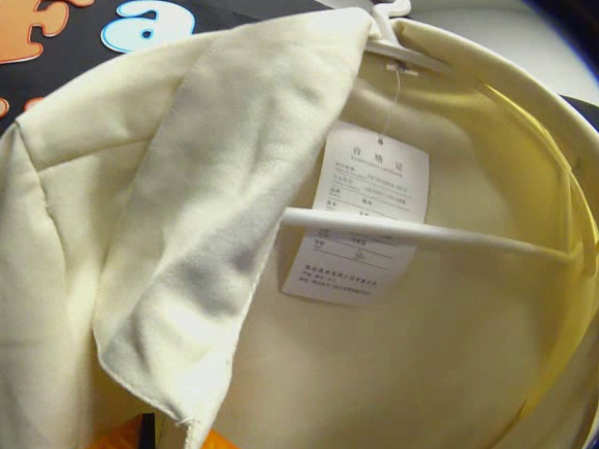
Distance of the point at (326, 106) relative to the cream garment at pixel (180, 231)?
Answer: 2.5 inches
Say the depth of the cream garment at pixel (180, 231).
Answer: 3.6 inches
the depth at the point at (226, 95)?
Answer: 3.9 inches
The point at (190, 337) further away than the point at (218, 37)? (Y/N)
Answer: N
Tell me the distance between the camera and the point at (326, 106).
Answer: 3.9 inches
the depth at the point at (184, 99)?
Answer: 4.1 inches
